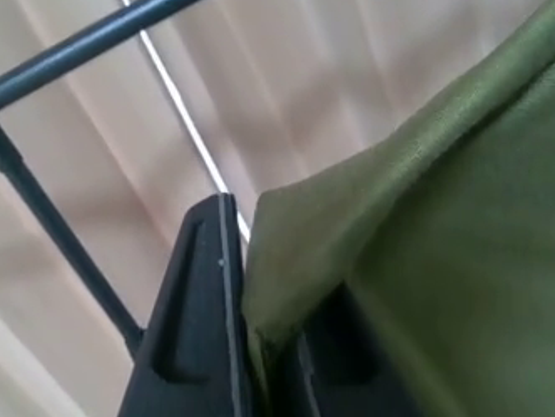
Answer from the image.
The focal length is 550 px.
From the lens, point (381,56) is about 72.7 cm away.
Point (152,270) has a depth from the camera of 80.7 cm.
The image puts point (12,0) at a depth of 60.8 cm.
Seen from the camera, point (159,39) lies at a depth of 64.3 cm.
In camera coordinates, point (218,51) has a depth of 67.1 cm.
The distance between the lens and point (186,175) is 73.6 cm.
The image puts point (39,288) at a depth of 76.8 cm.
